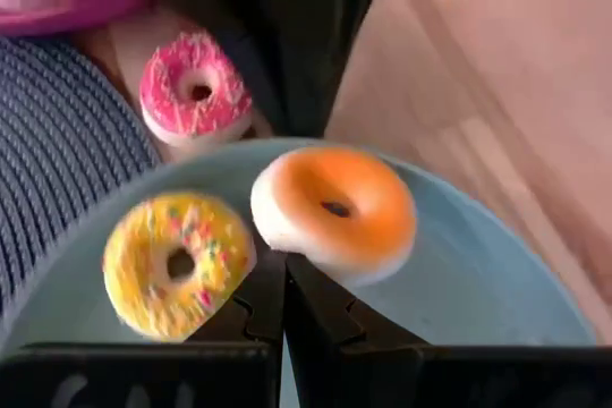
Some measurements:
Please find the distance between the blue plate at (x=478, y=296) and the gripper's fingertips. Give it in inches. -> 3.0 in.
